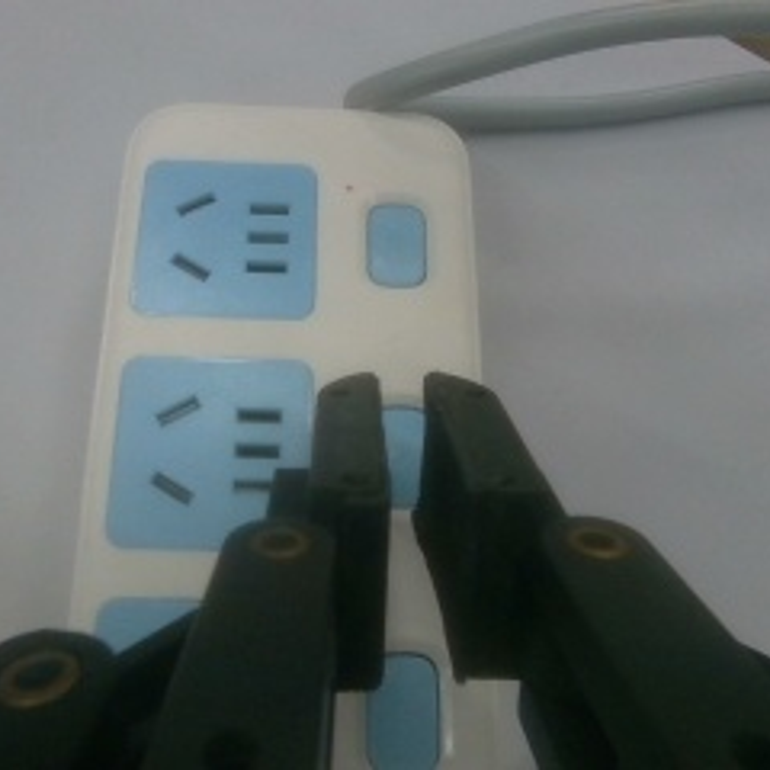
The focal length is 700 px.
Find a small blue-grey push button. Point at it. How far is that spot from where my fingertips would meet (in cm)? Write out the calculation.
Where the fingertips would meet: at (394, 425), depth ≈ 11.2 cm
Small blue-grey push button: at (393, 216), depth ≈ 13.9 cm
Ahead = object depth - fingertip depth = 13.9 - 11.2 = 2.7 cm
Right of the fingertips ≈ 0.2 cm
Down from the fingertips ≈ -4.0 cm
Total distance = sqrt(ahead^2 + right^2 + down^2) = sqrt(2.7^2 + 0.2^2 + (-4.0)^2) = 4.8 cm
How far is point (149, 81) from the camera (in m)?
0.18
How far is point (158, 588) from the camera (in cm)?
11.4
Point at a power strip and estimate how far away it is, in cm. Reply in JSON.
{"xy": [296, 277], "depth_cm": 13.3}
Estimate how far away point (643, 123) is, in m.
0.18
